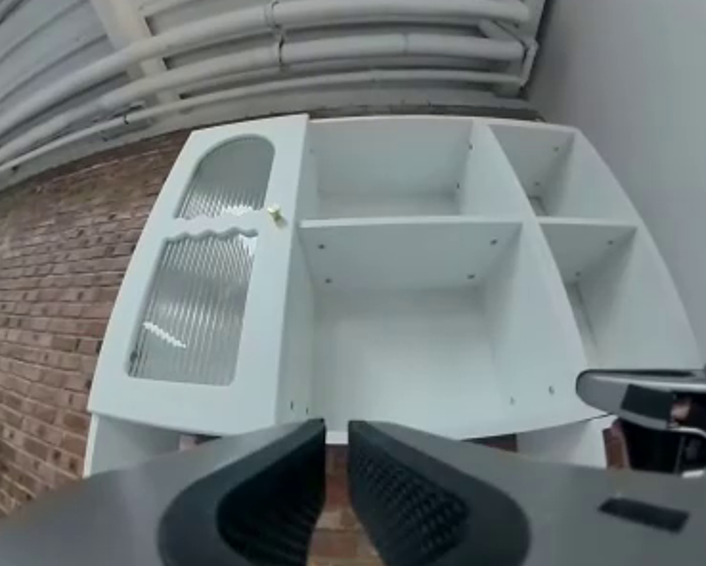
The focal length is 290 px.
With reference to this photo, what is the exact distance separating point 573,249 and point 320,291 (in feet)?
1.835

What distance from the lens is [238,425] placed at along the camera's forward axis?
0.305 metres

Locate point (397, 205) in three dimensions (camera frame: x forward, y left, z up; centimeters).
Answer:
(78.0, -12.3, 21.4)

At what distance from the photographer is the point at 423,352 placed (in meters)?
0.600

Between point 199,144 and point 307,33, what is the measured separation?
914 millimetres

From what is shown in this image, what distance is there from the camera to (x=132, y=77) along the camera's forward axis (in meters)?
1.037

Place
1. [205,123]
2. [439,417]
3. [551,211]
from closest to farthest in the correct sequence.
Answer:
[439,417]
[551,211]
[205,123]

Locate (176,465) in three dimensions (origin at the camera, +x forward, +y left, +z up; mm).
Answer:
(64, 48, -51)

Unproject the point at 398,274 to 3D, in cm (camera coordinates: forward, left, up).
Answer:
(60.2, -9.6, 1.8)

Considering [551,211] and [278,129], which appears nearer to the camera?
[278,129]

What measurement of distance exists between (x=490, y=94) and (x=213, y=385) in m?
1.666

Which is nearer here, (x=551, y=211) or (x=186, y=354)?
(x=186, y=354)

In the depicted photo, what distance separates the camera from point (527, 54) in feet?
3.021

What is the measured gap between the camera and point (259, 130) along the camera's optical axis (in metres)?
0.583

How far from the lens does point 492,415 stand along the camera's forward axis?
0.525 meters

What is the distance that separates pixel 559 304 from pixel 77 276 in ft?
4.563

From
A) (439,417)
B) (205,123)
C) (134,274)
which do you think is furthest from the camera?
(205,123)

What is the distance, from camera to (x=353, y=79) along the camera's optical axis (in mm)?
1069

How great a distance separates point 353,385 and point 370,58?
1.219m

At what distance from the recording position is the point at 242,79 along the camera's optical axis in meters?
1.072

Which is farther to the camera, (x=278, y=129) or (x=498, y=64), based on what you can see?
(x=498, y=64)

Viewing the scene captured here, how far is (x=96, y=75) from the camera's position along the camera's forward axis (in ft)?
2.782

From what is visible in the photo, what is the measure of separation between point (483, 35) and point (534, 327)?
60.64 inches
